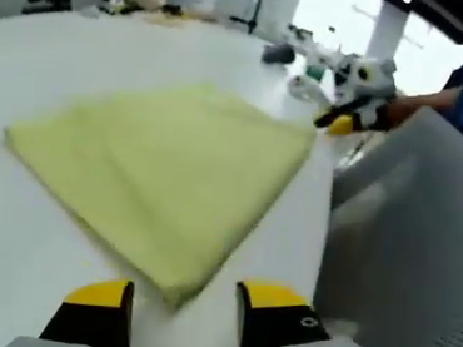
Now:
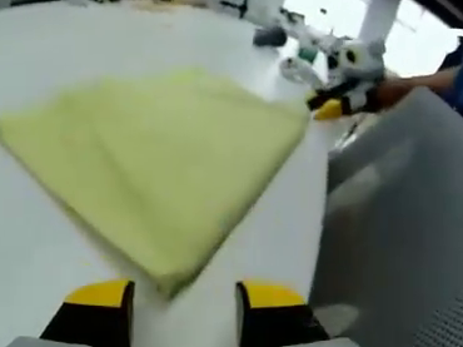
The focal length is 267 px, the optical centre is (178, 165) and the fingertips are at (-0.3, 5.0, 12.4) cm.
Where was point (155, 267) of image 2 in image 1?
[161, 279]
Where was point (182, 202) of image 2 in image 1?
[188, 217]
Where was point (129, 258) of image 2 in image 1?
[137, 269]
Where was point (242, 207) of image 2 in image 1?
[248, 223]
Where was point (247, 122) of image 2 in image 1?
[253, 140]
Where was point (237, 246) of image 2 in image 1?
[241, 261]
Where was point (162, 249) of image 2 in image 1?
[168, 262]
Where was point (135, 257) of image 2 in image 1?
[143, 268]
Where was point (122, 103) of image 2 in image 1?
[130, 118]
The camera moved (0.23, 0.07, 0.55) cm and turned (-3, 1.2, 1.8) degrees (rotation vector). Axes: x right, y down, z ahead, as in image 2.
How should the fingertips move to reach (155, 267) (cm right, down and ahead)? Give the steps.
In image 1: (161, 279)
Lens distortion: small
With the camera's turn undone = (161, 279) rotated by (3, -1.2, -1.8) degrees = (159, 264)
Shift in x = 159 - 155 = 4 px, too small to triangulate
Depth ≈ 15.3 cm
Right of the camera ≈ -1.4 cm
Down from the camera ≈ 6.2 cm
Offset = (right, down, depth) - fingertips = (-1.4, 6.2, 15.3) - (-0.3, 5.0, 12.4) = (-1.1, 1.2, 2.9) cm
Is that point where the fingertips would close? no
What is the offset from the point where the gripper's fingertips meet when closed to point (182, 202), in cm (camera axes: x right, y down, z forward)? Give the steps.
In image 1: (188, 217)
Lens distortion: small
With the camera's turn undone = (188, 217) rotated by (3, -1.2, -1.8) degrees = (184, 202)
Shift in x = 184 - 182 = 2 px, too small to triangulate
Depth ≈ 19.9 cm
Right of the camera = (x - centre x) × depth / focal length = (182 - 178) × 19.9 / 267 = 0.3 cm
Down from the camera = (y - centre y) × depth / focal length = (202 - 165) × 19.9 / 267 = 2.8 cm
Offset = (right, down, depth) - fingertips = (0.3, 2.8, 19.9) - (-0.3, 5.0, 12.4) = (0.6, -2.2, 7.5) cm
Is that point where the fingertips would close? no
